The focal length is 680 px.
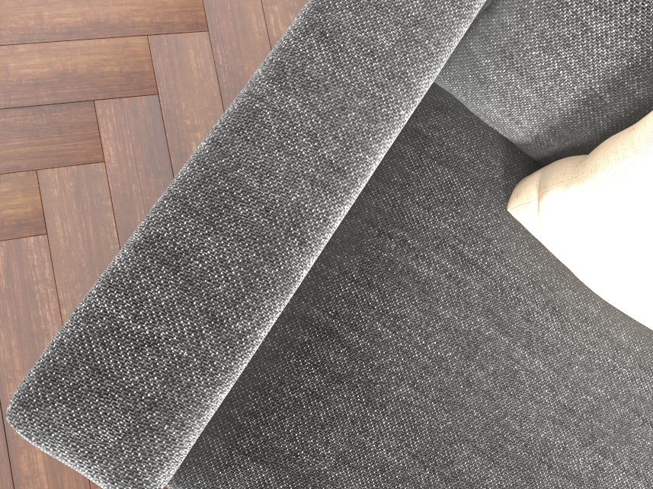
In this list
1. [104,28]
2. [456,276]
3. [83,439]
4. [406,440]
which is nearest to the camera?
[83,439]

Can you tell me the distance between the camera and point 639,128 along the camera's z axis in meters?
0.97

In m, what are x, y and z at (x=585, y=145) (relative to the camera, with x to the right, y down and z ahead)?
(0.43, -0.17, 1.14)

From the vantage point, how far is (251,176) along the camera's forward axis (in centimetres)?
83

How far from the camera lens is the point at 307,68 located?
0.87 metres

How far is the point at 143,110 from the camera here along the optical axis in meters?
1.46

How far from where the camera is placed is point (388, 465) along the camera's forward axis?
108 cm

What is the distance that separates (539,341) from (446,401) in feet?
0.70

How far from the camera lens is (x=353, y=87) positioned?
0.88 meters

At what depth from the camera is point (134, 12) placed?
1.49 m

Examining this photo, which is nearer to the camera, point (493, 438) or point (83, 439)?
point (83, 439)

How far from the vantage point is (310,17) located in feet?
2.93

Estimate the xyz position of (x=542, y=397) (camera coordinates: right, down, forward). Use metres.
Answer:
(0.38, 0.27, 1.17)

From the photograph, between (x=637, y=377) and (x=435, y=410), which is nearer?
(x=435, y=410)

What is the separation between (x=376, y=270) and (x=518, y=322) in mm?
275

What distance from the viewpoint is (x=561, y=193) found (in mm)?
1097

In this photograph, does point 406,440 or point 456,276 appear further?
point 456,276

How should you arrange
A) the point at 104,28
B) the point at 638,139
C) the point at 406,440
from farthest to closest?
the point at 104,28 > the point at 406,440 > the point at 638,139

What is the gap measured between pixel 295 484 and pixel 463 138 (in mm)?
672

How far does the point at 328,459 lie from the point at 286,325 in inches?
8.8

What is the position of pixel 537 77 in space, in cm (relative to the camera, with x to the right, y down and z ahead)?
(34, -27, 110)

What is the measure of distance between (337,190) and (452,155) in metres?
0.43

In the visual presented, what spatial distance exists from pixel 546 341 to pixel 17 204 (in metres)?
1.06
